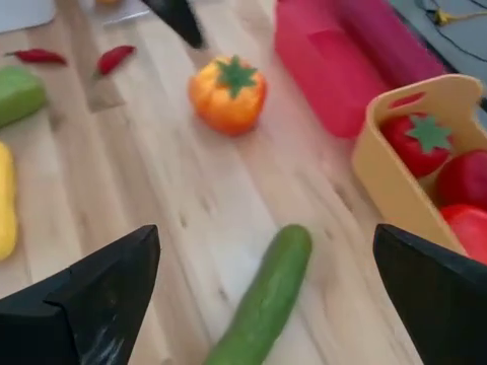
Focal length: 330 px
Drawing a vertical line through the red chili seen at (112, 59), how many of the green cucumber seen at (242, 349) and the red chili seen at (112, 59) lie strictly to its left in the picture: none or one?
none

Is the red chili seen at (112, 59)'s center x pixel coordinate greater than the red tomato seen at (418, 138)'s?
no

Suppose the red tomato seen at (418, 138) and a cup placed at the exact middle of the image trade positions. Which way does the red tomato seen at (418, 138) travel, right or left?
left

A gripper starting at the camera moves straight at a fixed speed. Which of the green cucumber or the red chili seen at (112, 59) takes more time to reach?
the red chili

